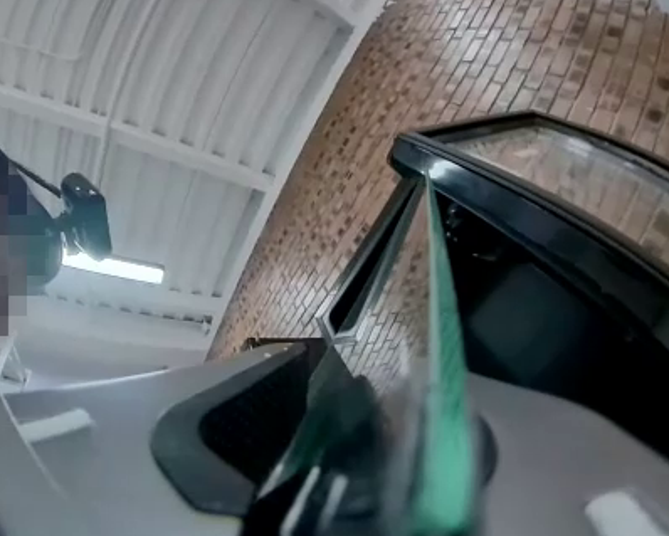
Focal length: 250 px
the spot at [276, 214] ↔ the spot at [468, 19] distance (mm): 1607
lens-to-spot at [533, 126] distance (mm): 383
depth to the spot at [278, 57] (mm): 1508
